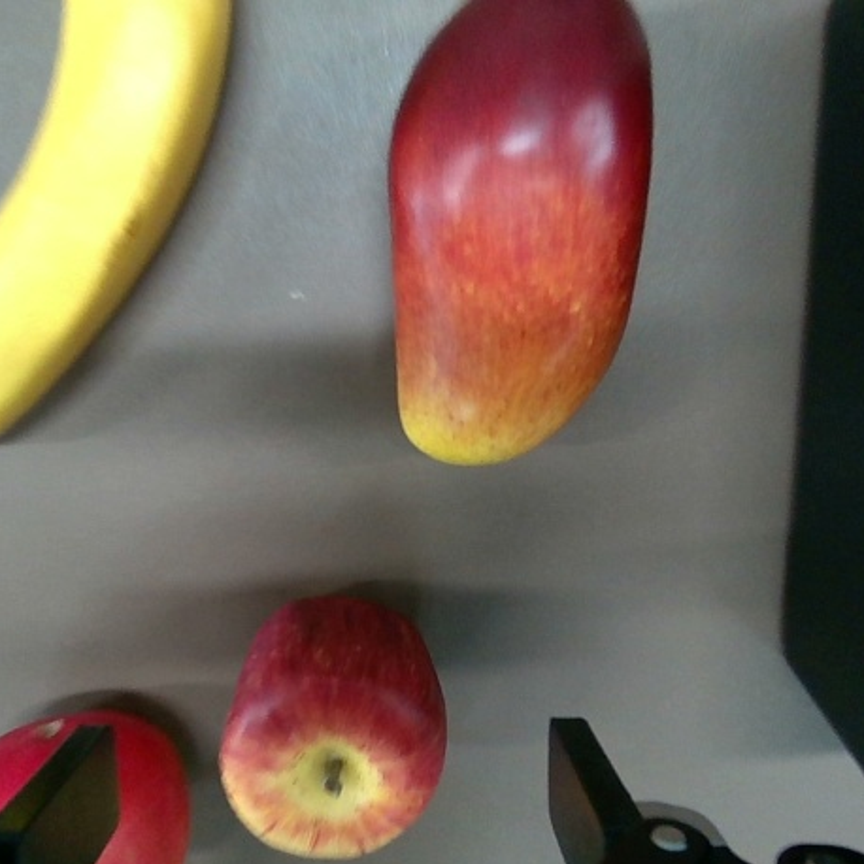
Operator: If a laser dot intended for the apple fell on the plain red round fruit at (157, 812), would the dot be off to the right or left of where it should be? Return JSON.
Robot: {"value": "left"}
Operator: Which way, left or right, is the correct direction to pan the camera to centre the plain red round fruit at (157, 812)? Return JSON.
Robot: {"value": "left"}
